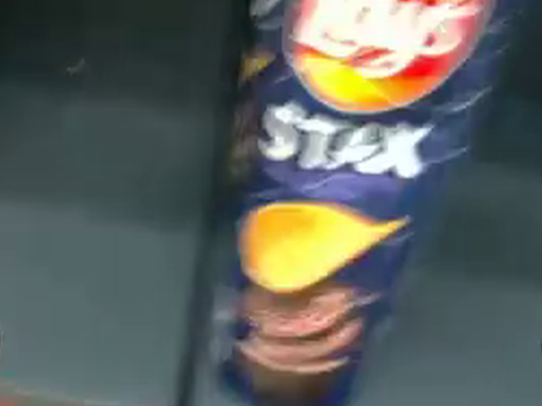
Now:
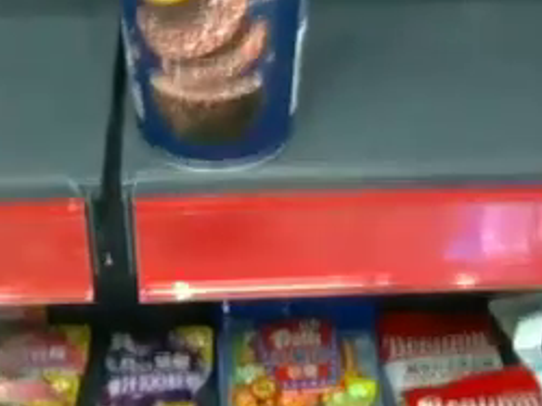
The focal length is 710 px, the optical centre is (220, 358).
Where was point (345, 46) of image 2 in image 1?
[400, 311]
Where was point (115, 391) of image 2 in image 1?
out of view
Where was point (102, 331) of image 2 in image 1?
out of view
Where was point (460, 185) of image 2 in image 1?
out of view
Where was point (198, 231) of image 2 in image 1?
out of view
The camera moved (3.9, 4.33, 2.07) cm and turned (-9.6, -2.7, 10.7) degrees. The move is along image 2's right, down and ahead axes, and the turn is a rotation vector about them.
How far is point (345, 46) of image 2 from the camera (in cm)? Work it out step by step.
Match in image 1: (400, 311)
Lens distortion: small
Corrected for the turn = (400, 311) rotated by (9.6, 2.7, -10.7) degrees = (418, 151)
Shift in y = 151 − 46 = 105 px
Pixels from centre = 151 − 358 = -207 px
Depth = (focal length × move down − pixels from centre × move ahead) / shift = (710 × 4.33 − (-207) × 2.07) / 105 = (3074.3 − (-428.49)) / 105 = 3502.79 / 105 = 33.4 cm
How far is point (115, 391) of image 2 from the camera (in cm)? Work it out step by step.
Match in image 1: out of view, so can't triangulate
Estimated depth ≈ 64.9 cm
